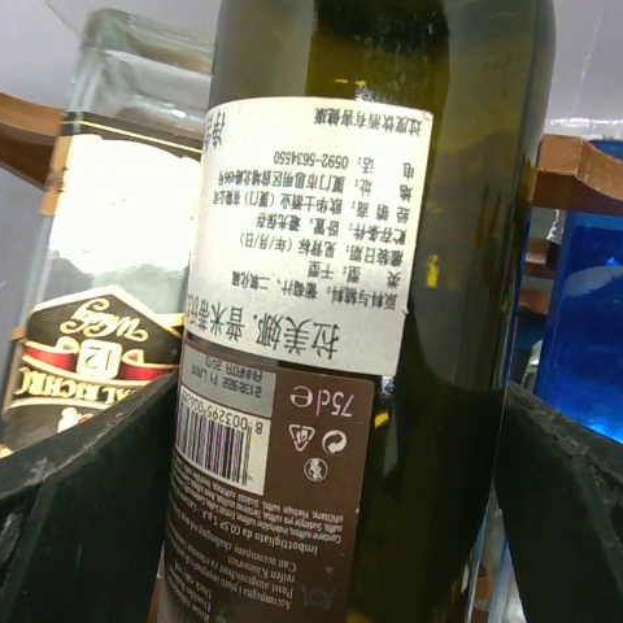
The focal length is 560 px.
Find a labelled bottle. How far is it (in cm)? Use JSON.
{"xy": [100, 331], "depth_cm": 18.8}
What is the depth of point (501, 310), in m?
0.11
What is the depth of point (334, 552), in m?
0.10
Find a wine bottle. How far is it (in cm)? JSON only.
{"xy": [375, 120], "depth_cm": 9.5}
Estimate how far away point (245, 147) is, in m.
0.10
